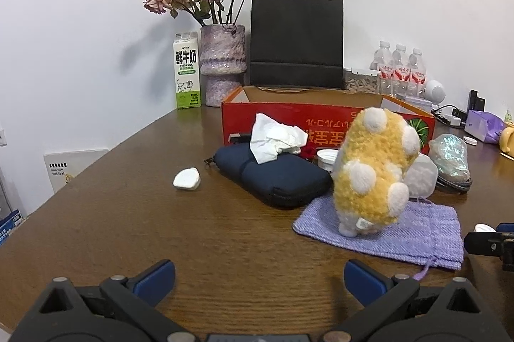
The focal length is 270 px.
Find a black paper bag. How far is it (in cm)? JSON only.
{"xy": [296, 35], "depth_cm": 62.0}
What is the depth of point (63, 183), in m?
1.014
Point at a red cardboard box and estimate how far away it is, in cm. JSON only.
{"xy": [324, 114], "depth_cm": 34.5}
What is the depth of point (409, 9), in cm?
61.3
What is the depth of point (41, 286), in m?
0.146
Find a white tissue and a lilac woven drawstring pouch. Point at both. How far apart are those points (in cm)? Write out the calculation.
White tissue: at (271, 138), depth ≈ 27.3 cm
Lilac woven drawstring pouch: at (425, 238), depth ≈ 18.3 cm
Difference in the image plane ≈ 15.4 cm
Depth difference = 27.3 − 18.3 = 9.0 cm
Distance = √(difference in the image plane² + depth difference²) = √(15.4² + 9.0²) = 17.8 cm
